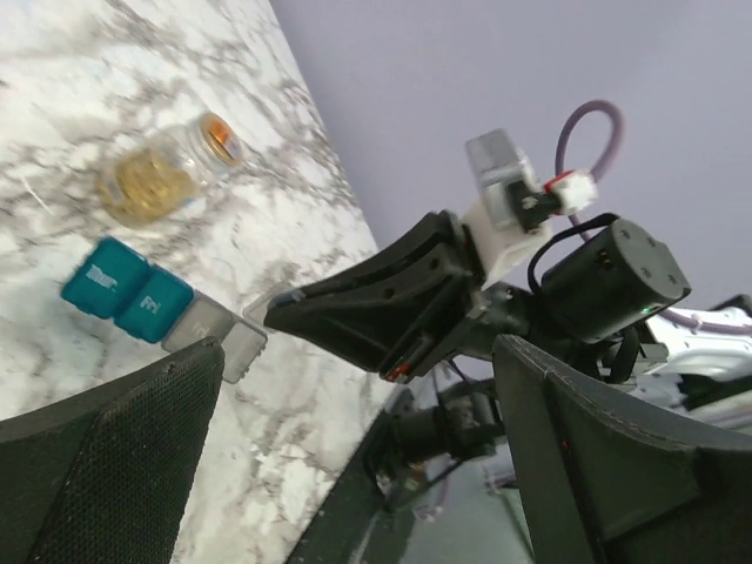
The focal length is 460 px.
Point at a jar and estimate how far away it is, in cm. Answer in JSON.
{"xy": [183, 159], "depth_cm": 29.5}
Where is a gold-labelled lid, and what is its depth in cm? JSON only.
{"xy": [220, 138], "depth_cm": 30.0}
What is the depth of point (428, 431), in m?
0.555
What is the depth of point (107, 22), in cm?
38.8
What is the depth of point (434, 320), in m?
0.271
